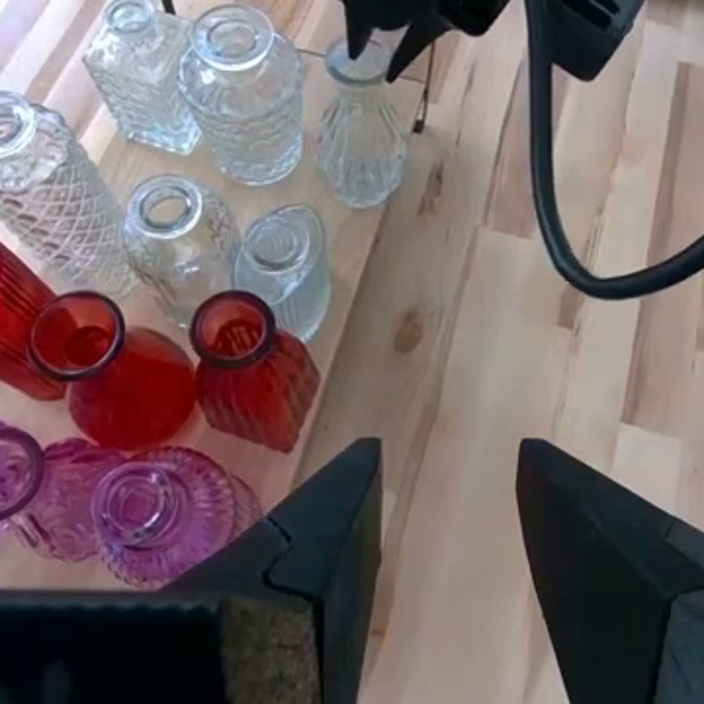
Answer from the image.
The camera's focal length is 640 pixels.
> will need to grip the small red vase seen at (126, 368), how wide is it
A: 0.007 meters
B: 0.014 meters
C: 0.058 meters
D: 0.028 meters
C: 0.058 meters
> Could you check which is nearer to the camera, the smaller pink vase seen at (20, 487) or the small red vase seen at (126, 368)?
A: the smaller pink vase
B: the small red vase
A: the smaller pink vase
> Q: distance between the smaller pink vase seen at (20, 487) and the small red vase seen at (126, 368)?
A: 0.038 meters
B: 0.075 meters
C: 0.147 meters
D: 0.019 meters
B: 0.075 meters
